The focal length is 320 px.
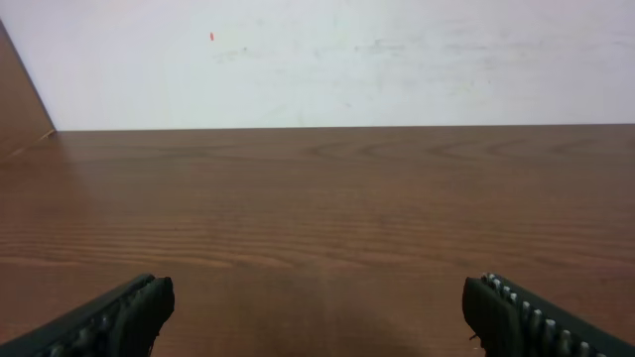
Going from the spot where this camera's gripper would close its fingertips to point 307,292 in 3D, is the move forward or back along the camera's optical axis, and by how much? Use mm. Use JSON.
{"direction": "forward", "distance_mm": 200}

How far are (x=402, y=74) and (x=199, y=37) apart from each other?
1.157ft

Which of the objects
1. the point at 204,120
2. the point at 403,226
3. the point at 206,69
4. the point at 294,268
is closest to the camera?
the point at 294,268

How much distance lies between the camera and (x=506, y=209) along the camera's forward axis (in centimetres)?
38.8

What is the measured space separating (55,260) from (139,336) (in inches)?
13.76

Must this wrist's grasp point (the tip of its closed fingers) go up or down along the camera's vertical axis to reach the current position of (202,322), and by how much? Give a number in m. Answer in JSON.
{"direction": "down", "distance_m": 0.088}

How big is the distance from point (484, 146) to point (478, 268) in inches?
11.21

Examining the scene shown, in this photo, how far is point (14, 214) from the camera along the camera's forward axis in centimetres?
40.8

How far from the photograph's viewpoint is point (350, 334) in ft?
0.85

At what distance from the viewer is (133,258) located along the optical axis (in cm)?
33.7

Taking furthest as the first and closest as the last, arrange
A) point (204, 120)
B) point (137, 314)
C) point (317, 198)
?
point (204, 120) > point (317, 198) > point (137, 314)

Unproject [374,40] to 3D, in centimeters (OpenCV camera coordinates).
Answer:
(9.1, -23.1, 53.5)

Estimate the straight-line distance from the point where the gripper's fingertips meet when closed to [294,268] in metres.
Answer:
0.23

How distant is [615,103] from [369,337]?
649mm

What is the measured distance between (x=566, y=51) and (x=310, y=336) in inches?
23.99

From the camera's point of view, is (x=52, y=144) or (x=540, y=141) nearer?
(x=540, y=141)

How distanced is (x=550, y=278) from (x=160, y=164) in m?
0.53

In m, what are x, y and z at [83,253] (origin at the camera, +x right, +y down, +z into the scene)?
(-0.255, 0.081, 0.345)

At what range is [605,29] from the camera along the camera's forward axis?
517 mm

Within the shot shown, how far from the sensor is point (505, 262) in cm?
31.7

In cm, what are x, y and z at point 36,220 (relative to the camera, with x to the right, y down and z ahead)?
(-35.3, 5.2, 39.6)

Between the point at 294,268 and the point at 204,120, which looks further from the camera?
the point at 204,120

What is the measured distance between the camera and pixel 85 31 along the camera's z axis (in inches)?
21.39

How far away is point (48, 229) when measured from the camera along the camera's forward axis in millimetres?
381

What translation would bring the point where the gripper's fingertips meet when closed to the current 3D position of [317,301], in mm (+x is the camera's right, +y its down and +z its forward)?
(-2, 75, 190)

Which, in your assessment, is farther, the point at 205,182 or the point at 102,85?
the point at 102,85

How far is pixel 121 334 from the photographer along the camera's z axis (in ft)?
0.24
